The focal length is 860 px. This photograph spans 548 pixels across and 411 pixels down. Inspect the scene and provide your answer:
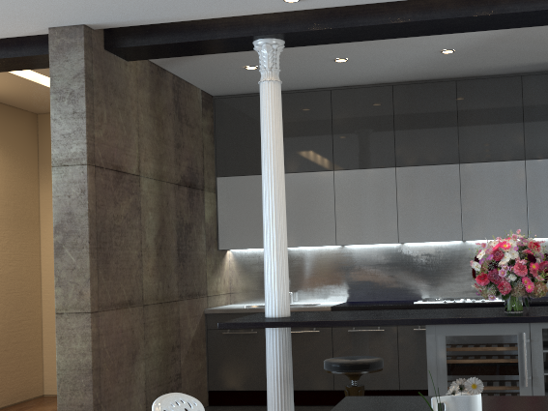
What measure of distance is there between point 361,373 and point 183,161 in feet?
10.4

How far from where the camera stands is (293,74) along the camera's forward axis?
25.4 ft

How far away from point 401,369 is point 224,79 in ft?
10.1

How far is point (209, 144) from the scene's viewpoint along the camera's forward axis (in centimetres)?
843

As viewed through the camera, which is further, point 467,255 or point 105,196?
point 467,255

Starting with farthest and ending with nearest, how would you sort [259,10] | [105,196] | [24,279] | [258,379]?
[24,279]
[258,379]
[105,196]
[259,10]

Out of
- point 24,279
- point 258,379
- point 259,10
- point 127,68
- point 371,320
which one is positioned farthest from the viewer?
point 24,279

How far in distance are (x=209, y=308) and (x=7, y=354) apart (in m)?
2.11

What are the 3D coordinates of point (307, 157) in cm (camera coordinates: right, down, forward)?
(33, -47, 832)

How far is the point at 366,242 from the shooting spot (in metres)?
8.12

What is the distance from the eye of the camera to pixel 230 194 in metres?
8.50

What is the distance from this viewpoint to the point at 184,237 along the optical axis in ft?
25.0

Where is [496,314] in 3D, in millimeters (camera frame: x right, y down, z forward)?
(1422, 699, 5393)

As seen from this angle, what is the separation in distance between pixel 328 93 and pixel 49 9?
3.30 m

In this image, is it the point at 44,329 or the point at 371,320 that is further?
the point at 44,329

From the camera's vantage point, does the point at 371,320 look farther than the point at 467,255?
No

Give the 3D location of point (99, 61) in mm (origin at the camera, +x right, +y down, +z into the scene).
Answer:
(-1235, -1018, 6199)

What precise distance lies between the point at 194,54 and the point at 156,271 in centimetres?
177

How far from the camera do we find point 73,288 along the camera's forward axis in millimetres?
5921

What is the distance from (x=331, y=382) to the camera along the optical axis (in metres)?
7.71

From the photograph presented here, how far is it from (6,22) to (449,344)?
364 cm

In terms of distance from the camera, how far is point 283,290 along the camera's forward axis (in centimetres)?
599

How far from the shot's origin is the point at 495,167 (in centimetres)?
785
